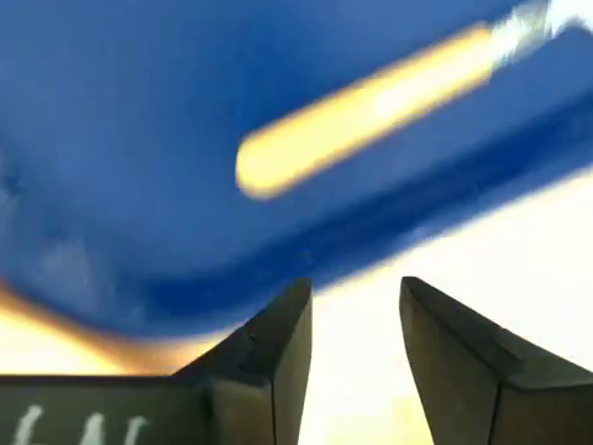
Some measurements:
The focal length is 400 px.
The spot at pixel x=85, y=235 vs the spot at pixel x=339, y=417, which is nearer the lens?
Answer:
spot at pixel x=85, y=235
Depth check: which is nearer the camera, the spot at pixel x=520, y=106 or the spot at pixel x=470, y=383?
Answer:
spot at pixel x=470, y=383
Give me the range from the camera to the spot at pixel x=63, y=160. Measure in cm. Number only.
Answer:
15.4
I want to know how far the spot at pixel x=27, y=134 is from the camera. Measure in cm. Number only.
Answer:
14.9
How far into the scene is the spot at pixel x=82, y=351, counting from the camera (cm)? Number only.
Answer:
19.8
Say how far the spot at pixel x=27, y=134 is from the spot at pixel x=63, y=160. Measure in cm. Number only.
Answer:
1.4
